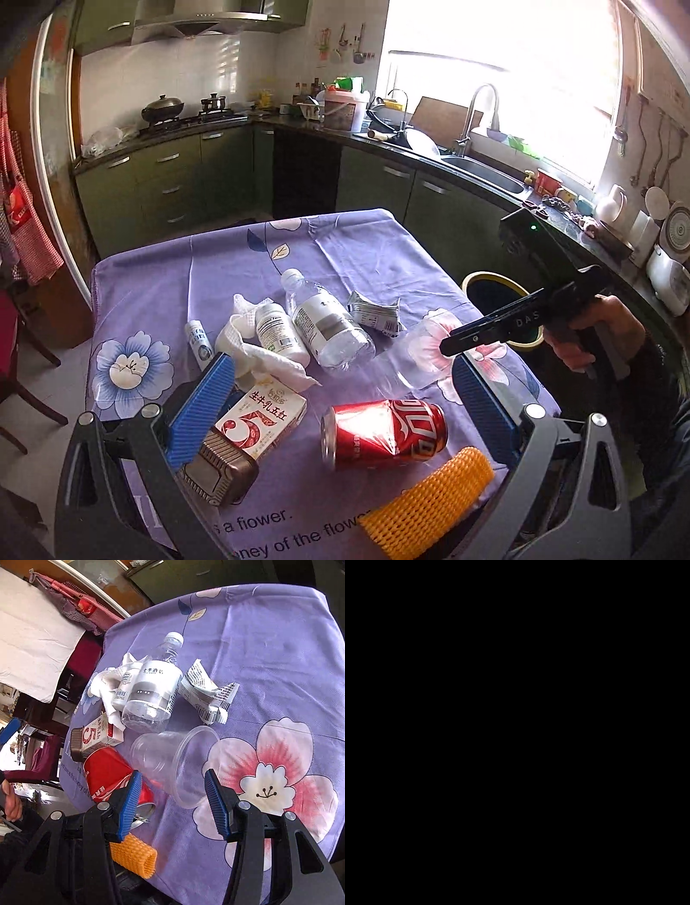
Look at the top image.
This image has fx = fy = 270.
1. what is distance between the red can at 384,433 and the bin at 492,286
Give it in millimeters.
534 millimeters
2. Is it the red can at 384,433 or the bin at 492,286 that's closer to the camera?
The red can
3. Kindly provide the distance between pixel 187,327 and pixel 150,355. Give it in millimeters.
76 millimeters
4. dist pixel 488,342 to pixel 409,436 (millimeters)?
106 millimeters
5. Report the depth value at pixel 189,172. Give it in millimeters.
1422 millimeters
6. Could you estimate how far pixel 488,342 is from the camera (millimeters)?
202 millimeters
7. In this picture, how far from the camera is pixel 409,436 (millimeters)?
198 millimeters
